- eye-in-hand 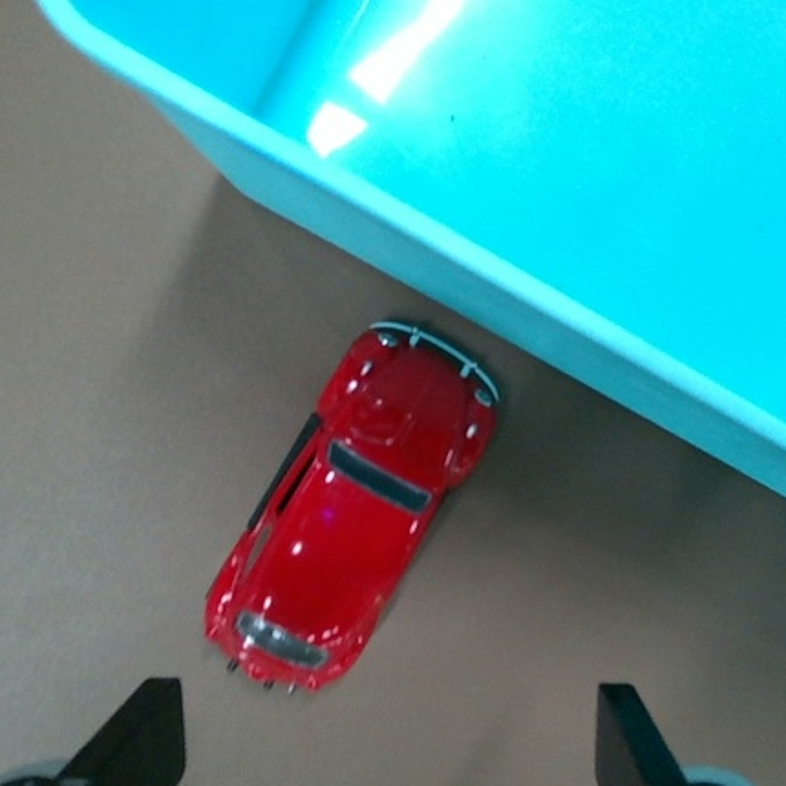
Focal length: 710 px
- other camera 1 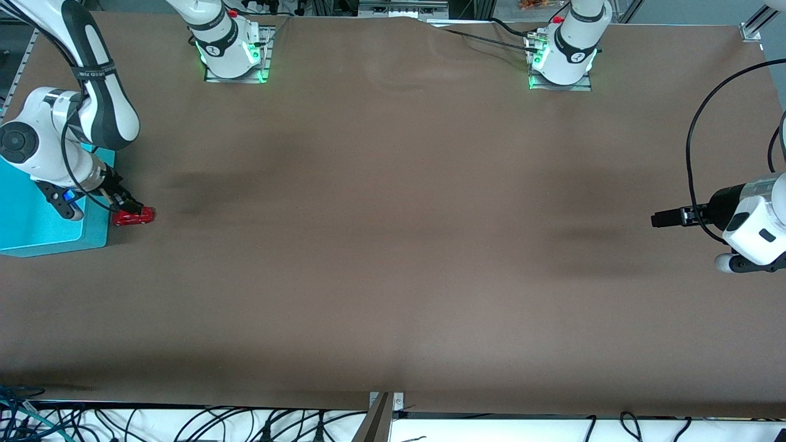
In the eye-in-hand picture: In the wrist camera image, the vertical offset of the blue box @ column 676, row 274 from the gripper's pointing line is 10.5 centimeters up.
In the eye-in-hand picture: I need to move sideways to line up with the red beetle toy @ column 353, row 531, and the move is 1.3 centimeters left.
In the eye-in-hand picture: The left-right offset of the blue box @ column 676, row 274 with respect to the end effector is 8.6 centimeters right.
